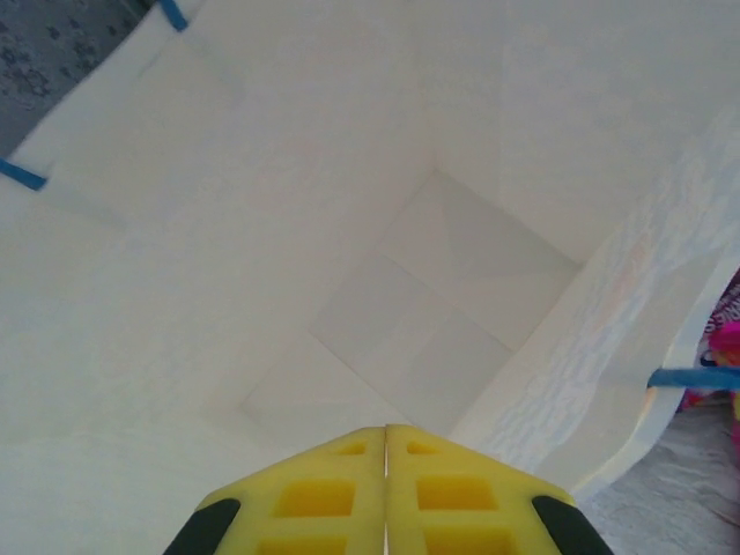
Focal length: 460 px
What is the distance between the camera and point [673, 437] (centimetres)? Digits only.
33.0
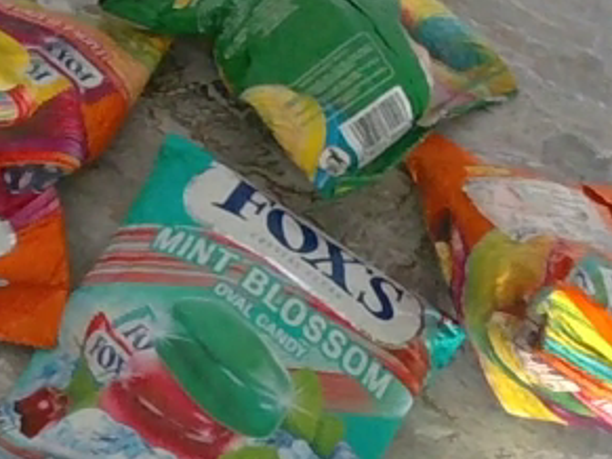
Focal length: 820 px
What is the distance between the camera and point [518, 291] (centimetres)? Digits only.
24.5
